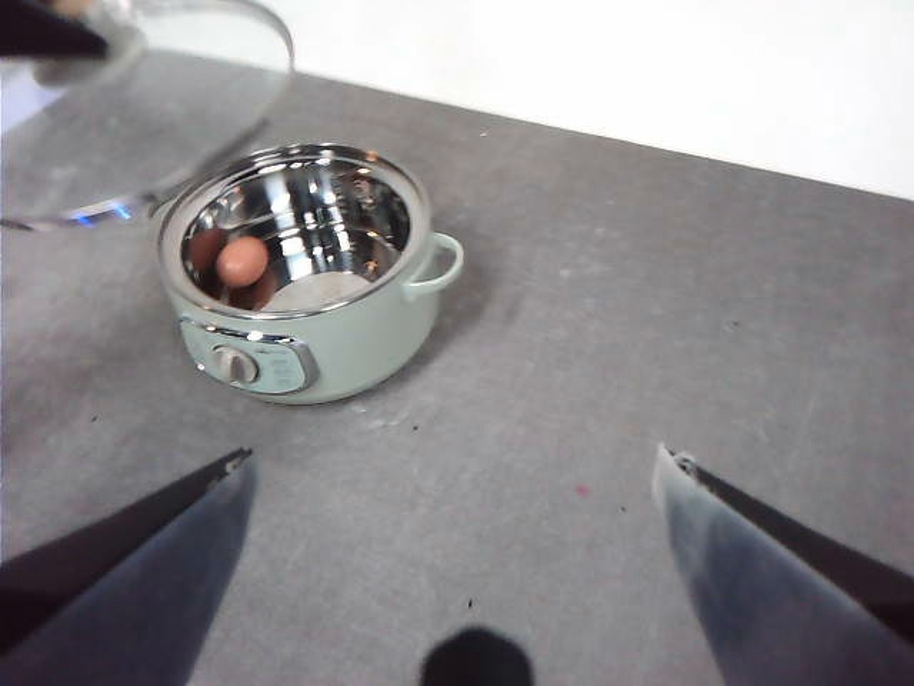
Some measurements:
[request] 0.11 m wide hole, the brown egg at column 243, row 257 pass or not
[a] Yes
[b] No
[reply] [a] Yes
[request] Pick the nearer of the brown egg at column 243, row 257 and the raised lid at column 143, row 116.
[a] the brown egg
[b] the raised lid
[reply] [a] the brown egg
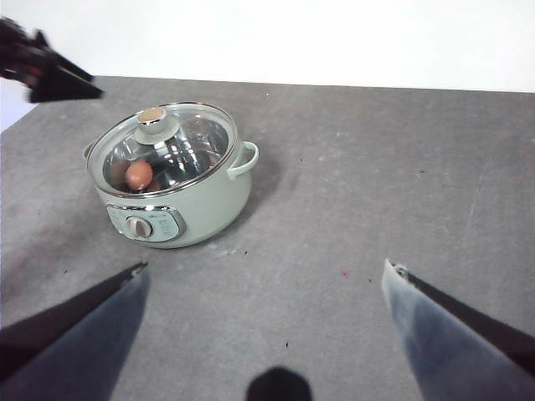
[request] 0.38 m wide hole, the pot at column 187, row 213 pass or not
[a] No
[b] Yes
[reply] [b] Yes
[request] Pick the nearer of the egg at column 138, row 174 and the pot at column 187, row 213.
[a] the egg
[b] the pot
[reply] [b] the pot
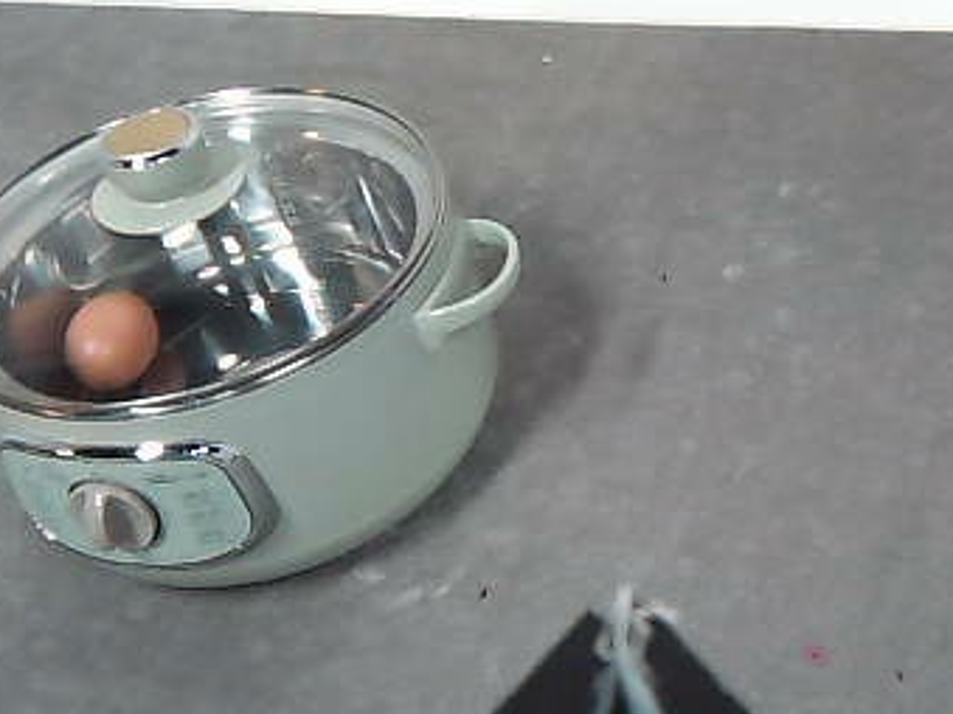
[request] 0.03 m wide hole, the egg at column 108, row 338 pass or not
[a] Yes
[b] No
[reply] [b] No
